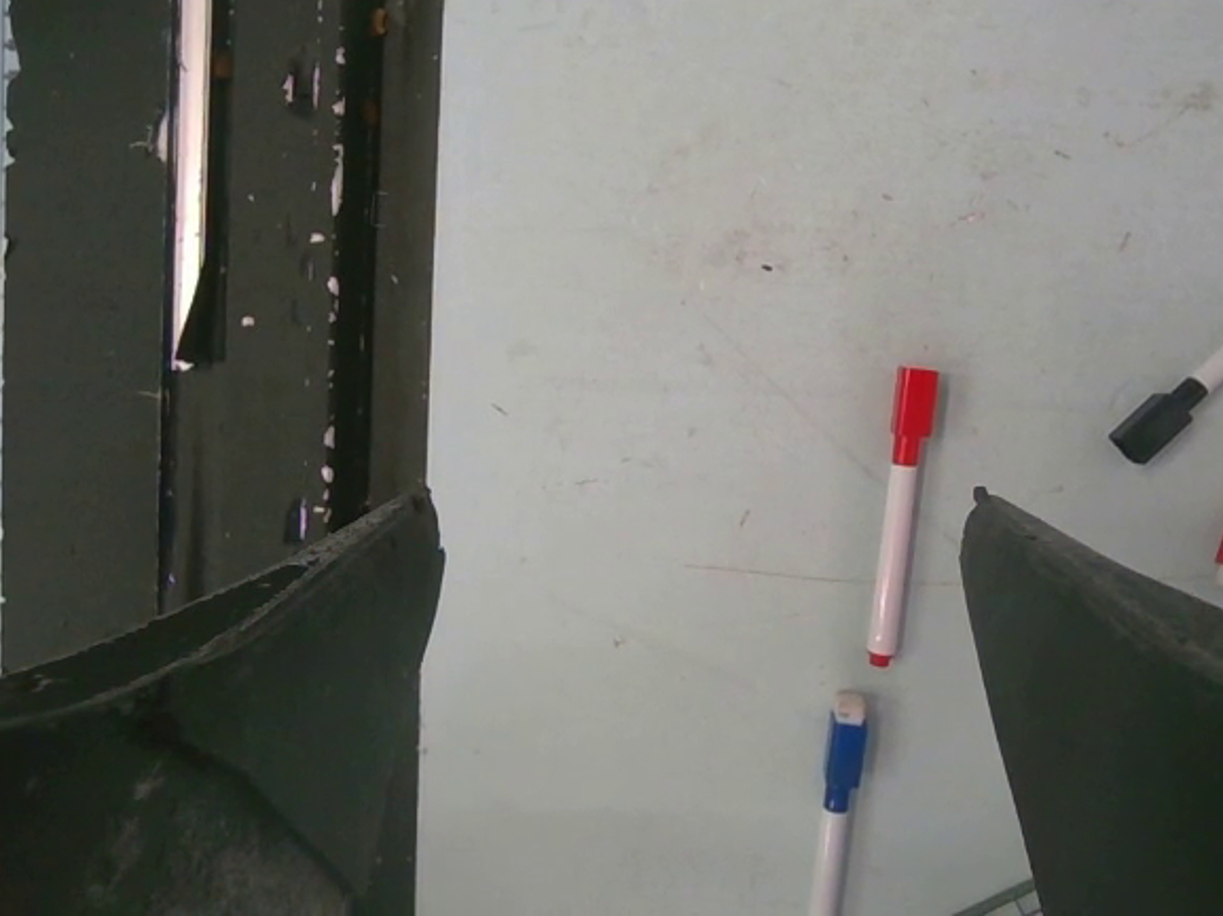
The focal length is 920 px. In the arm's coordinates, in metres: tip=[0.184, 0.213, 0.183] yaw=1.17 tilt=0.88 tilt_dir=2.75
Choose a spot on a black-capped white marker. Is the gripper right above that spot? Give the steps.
Black-capped white marker: at (1158, 419)
Spot straight below the gripper: (706, 449)
Gap right in the image: about 0.155 m
Gap up in the image: about 0.011 m
Image right, in the arm's axes = (cos(yaw), sin(yaw)) = (cos(1.17), sin(1.17)) = (0.390, 0.921)
Image up, in the arm's axes = (-sin(yaw), cos(yaw)) = (-0.921, 0.390)
Move = gap right * image right + gap up * image up = 0.155 * (0.390, 0.921) + 0.011 * (-0.921, 0.390) = (0.050, 0.147) m
New position = tip + move = (0.184, 0.213) + (0.050, 0.147) = (0.234, 0.360) m
Distance to move = sqrt(0.050^2 + 0.147^2) = 0.155 m
Lined up (within 0.02 m)? 0.155 >= 0.02, so no
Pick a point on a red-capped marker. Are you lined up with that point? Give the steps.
Red-capped marker: at (915, 386)
Spot straight below the gripper: (706, 449)
Gap right in the image: about 0.071 m
Gap up in the image: about 0.022 m
Image right, in the arm's axes = (cos(yaw), sin(yaw)) = (cos(1.17), sin(1.17)) = (0.390, 0.921)
Image up, in the arm's axes = (-sin(yaw), cos(yaw)) = (-0.921, 0.390)
Move = gap right * image right + gap up * image up = 0.071 * (0.390, 0.921) + 0.022 * (-0.921, 0.390) = (0.007, 0.074) m
New position = tip + move = (0.184, 0.213) + (0.007, 0.074) = (0.191, 0.287) m
Distance to move = sqrt(0.007^2 + 0.074^2) = 0.074 m
Lined up (within 0.02 m)? 0.074 >= 0.02, so no
